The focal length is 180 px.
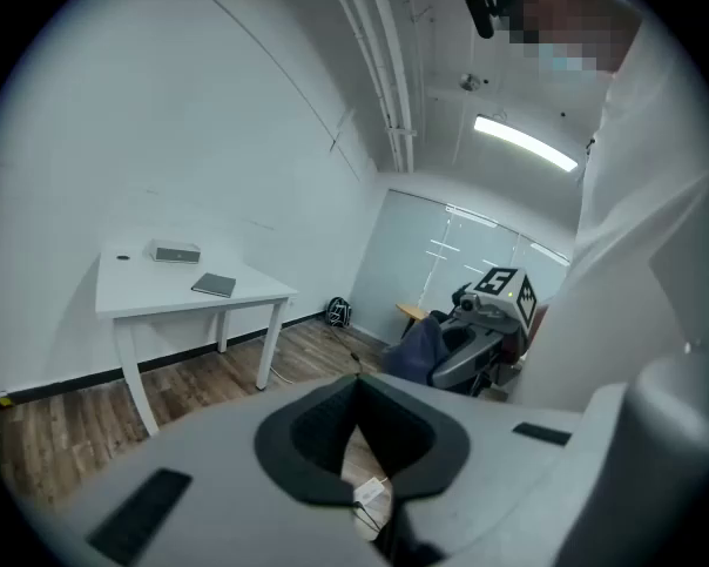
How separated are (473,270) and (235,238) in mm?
2788

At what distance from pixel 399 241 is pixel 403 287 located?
27.88 inches

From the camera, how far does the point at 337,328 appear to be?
2.517m

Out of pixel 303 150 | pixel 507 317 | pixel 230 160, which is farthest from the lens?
pixel 303 150

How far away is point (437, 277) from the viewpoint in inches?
96.57

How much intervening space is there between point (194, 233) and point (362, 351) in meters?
2.024

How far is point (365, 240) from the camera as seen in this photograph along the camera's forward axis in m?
2.807

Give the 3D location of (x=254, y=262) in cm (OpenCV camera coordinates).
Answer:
(-76.9, -16.5, 125.2)

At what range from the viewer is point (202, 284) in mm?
557

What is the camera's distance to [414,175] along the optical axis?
8.398 ft

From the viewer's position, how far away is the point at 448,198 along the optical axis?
94.11 inches

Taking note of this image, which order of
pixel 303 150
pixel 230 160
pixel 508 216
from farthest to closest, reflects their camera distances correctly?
pixel 508 216, pixel 303 150, pixel 230 160

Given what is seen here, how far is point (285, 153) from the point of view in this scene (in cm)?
112.0

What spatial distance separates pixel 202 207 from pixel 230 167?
28.9 centimetres

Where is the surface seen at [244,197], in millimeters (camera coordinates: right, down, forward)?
(-714, -564, 990)

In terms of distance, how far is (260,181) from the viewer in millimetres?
1041

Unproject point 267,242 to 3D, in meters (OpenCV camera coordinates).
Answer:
(-0.692, -0.329, 1.307)

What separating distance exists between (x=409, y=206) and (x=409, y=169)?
1.983 ft

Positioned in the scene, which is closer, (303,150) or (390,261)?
(303,150)

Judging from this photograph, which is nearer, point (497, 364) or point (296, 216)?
point (497, 364)

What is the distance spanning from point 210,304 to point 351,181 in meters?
2.180

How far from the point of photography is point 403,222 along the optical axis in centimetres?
263.6

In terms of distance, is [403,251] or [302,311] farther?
[403,251]
